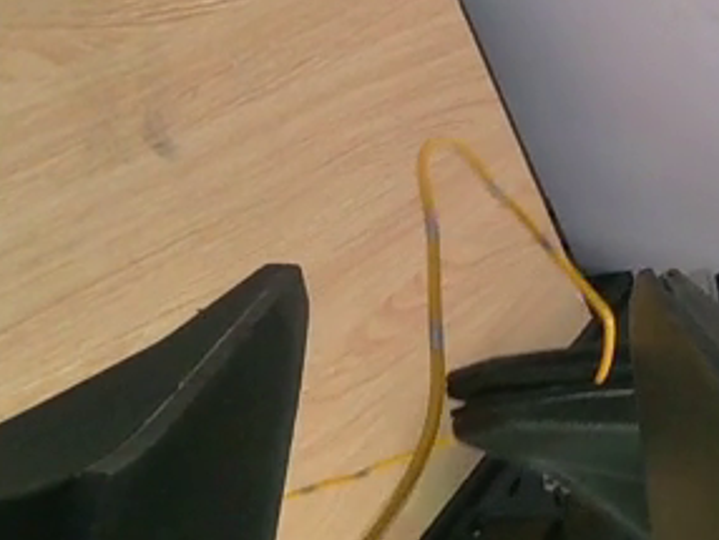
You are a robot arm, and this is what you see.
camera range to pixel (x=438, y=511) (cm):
60.9
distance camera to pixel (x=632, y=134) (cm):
76.0
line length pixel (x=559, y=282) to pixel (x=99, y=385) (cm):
67.1
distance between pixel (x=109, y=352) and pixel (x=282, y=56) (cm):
20.6
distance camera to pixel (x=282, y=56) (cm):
57.3
